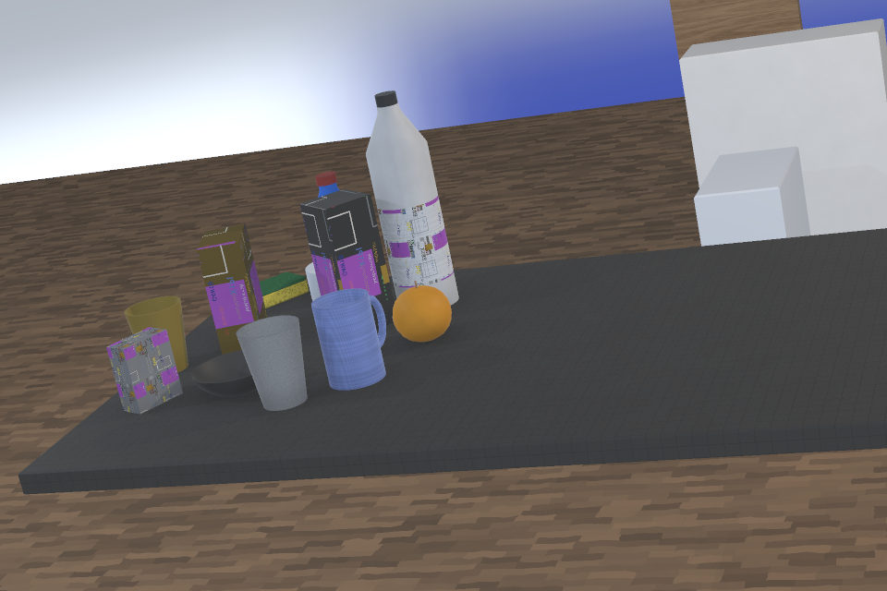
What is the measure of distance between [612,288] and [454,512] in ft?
3.924

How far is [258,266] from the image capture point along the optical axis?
18.409 feet

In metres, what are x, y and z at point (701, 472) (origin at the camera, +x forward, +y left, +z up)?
(3.421, -0.512, -0.351)

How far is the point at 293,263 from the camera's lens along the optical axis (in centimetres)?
555.7

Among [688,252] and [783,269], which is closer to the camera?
[783,269]

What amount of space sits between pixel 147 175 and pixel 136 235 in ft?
3.595

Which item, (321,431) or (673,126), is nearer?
(321,431)

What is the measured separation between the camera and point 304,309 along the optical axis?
2.579 meters

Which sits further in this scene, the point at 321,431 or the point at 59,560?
the point at 59,560

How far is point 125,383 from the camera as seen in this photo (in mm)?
2267

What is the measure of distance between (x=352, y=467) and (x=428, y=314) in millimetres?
347

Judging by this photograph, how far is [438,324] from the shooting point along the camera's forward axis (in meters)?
2.292

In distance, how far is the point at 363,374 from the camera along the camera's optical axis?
219.4cm

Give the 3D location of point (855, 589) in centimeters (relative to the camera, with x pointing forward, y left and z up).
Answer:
(286.2, -68.2, -48.8)

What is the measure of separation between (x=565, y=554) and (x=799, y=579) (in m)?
0.462

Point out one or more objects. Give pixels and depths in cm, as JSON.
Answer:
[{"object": "sponge", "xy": [283, 288], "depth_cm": 263.8}]

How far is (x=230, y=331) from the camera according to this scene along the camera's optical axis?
2.424 m

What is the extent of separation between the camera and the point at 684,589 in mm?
2978
